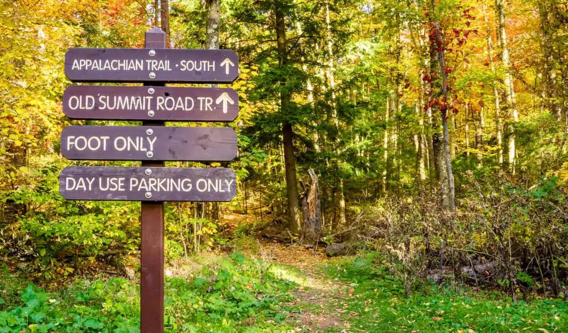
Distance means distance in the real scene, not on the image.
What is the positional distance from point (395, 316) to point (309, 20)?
11.5 meters

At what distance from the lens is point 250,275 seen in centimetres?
681

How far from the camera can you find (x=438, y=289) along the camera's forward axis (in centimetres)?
575

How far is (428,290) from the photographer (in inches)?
223

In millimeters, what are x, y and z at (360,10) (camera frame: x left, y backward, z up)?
(-4294, -20297, 8694)

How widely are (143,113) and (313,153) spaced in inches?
453

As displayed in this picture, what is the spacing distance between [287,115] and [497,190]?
279 inches

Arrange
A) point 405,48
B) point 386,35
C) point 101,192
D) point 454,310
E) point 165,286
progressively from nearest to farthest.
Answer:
point 101,192
point 454,310
point 165,286
point 386,35
point 405,48

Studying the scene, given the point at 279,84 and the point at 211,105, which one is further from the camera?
the point at 279,84

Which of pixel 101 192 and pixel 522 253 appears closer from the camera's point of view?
pixel 101 192

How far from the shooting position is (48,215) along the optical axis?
28.2 feet

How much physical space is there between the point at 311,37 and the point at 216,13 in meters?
5.53

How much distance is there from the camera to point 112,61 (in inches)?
128

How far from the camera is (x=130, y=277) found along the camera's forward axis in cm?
847

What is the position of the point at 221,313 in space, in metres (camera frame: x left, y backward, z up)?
(0.83, -4.80, -1.95)

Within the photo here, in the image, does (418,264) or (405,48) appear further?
(405,48)

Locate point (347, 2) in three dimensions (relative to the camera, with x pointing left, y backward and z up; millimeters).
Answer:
(-2434, -13859, 6242)

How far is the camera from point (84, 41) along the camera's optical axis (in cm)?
1405

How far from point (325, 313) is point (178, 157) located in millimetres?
3535

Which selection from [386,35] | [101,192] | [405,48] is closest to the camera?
[101,192]

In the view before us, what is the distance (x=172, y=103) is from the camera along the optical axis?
3.22 meters

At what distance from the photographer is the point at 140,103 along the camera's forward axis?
3.22 m

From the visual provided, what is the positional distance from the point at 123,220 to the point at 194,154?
20.8ft
